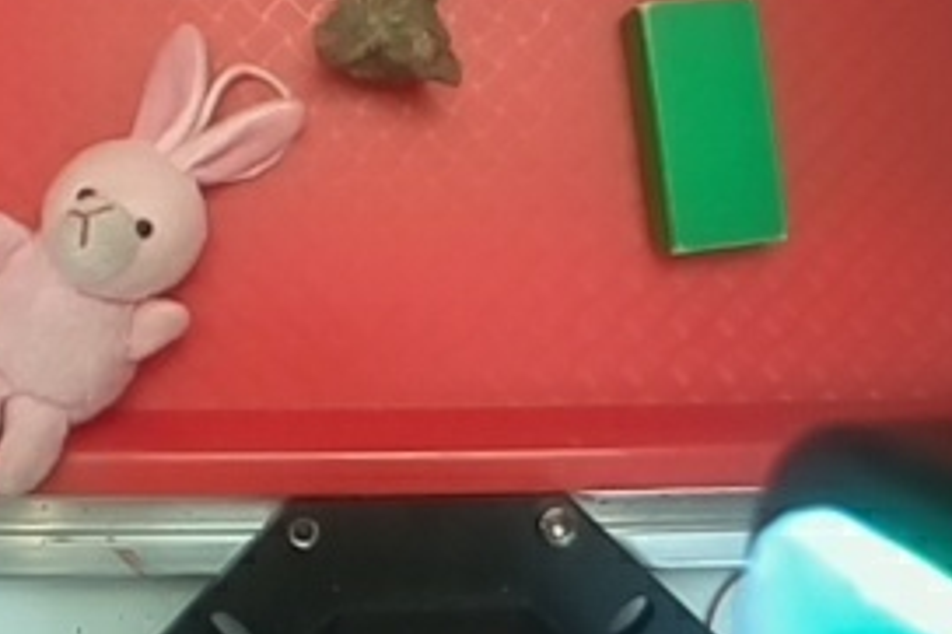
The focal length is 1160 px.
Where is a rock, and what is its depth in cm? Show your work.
Pixel: (390, 12)
Endpoints: (327, 10), (439, 10)
Apparent size = 439 - 327 = 112 px
Real size ≈ 2.5 cm
Distance from the camera = focal length · real size / apparent size = 1160 · 2.5 / 112 = 25.9 cm
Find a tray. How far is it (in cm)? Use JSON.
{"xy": [327, 418], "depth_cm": 27.9}
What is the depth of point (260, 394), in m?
0.281
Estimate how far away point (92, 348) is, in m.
0.258
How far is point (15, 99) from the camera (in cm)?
28.3
